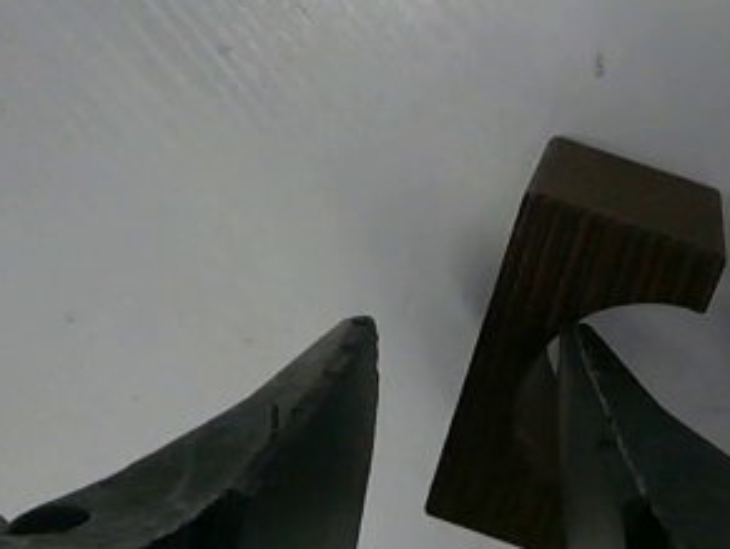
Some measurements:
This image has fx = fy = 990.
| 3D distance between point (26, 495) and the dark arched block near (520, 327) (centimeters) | 14 |
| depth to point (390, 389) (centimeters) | 19 |
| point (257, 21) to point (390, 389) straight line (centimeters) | 7 |
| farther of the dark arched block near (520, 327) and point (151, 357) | point (151, 357) |
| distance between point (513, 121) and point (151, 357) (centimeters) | 9 |
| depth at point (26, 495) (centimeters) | 23 |
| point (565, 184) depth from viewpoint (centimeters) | 14 |
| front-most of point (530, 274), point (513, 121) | point (530, 274) |
